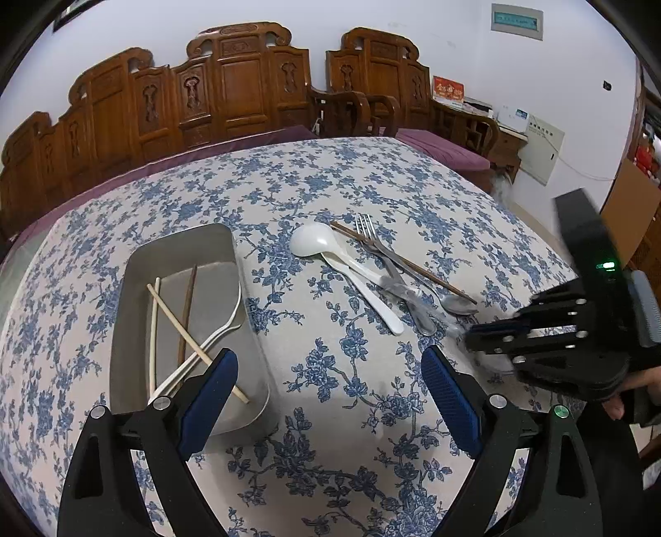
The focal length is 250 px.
Distance of point (344, 491) from the lens? Measure in millimeters. Roughly is fine.
The distance from the camera to point (344, 491) comes out to 134 millimetres.

Please report the distance between the lens and point (450, 130). Measure in millimeters. Roughly is fine.
In camera coordinates, point (450, 130) has a depth of 1209 millimetres.

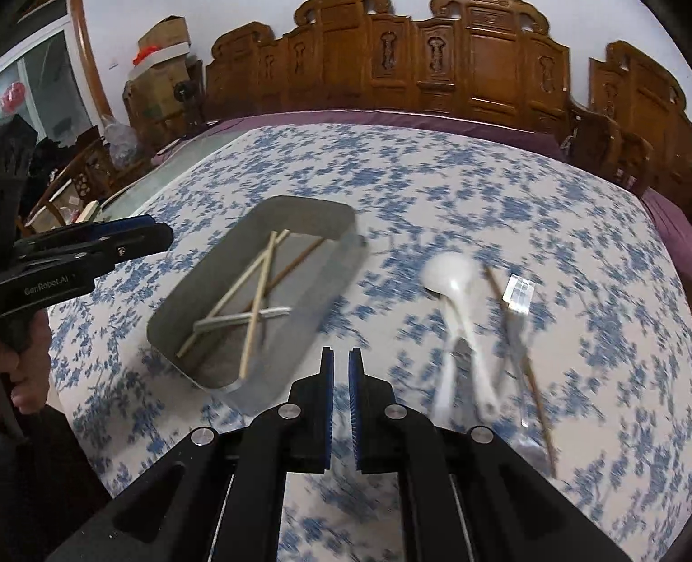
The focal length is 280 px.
Distance of point (537, 461) from the lens? Measure in millimeters. Roughly is fine.
The distance from the camera to point (537, 461) comes out to 135 millimetres.

Please report the distance between the lens and point (506, 242). Measure in millimeters. Roughly is fine.
In camera coordinates, point (506, 242) has a depth of 287 millimetres.

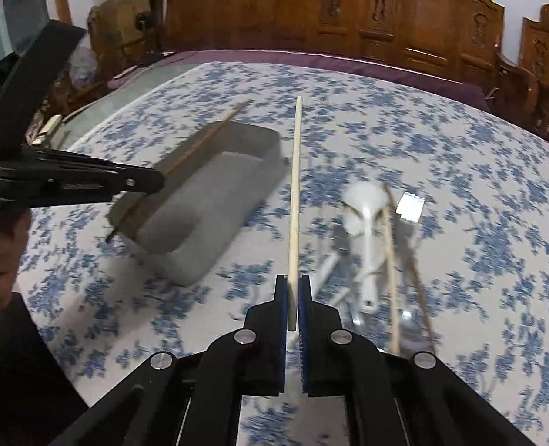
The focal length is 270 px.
Distance of point (98, 332) from the lens? Measure in millimeters. Roughly is fine.
The distance from the camera to point (98, 332) comes out to 219 millimetres.

Please report the distance between the lens and point (410, 8). Measure in millimeters. Roughly is fine.
In camera coordinates, point (410, 8) has a depth of 798 millimetres.

